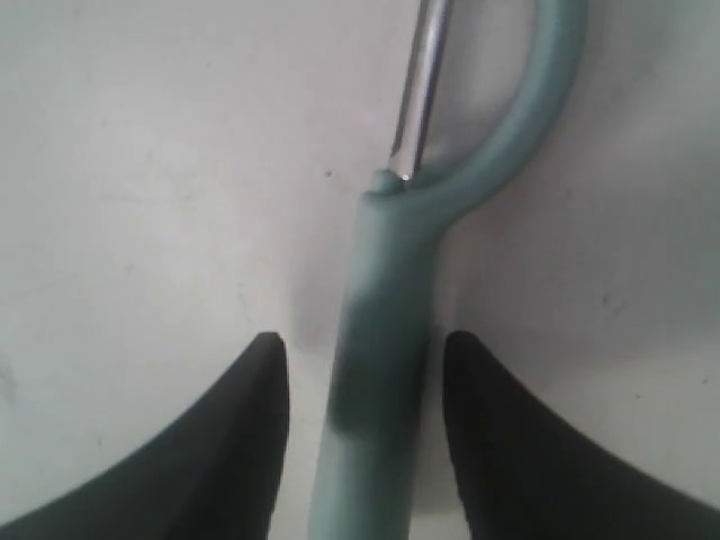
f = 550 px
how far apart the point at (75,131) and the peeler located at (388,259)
7.5 cm
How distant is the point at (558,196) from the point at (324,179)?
4.9 cm
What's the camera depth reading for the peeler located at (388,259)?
11.2 cm
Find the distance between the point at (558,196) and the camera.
11.4 cm
